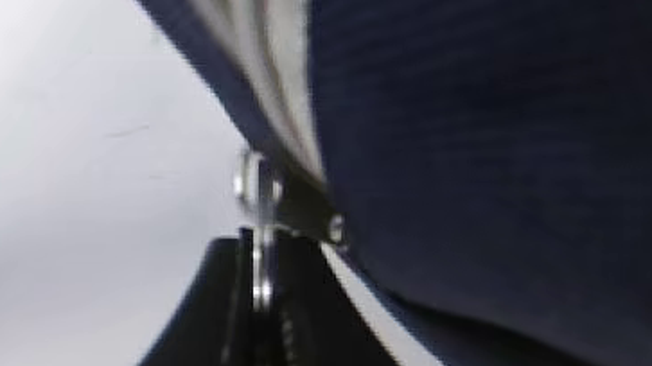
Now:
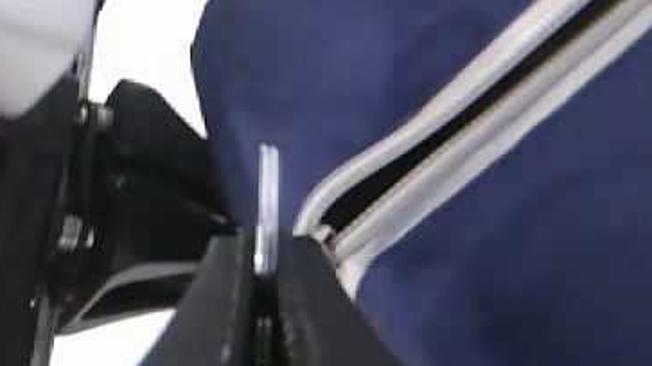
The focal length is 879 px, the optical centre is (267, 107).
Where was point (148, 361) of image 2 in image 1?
on the gripper
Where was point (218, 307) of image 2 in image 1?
on the gripper
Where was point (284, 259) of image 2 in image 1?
on the gripper
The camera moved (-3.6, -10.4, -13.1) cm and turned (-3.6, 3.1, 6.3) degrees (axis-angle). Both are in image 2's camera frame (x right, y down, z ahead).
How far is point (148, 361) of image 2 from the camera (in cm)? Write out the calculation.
In image 1: it moves with the camera, so can't triangulate
Depth by eye ~ 8.6 cm
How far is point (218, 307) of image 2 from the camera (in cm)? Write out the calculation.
In image 1: it moves with the camera, so can't triangulate
Depth by eye ~ 9.5 cm
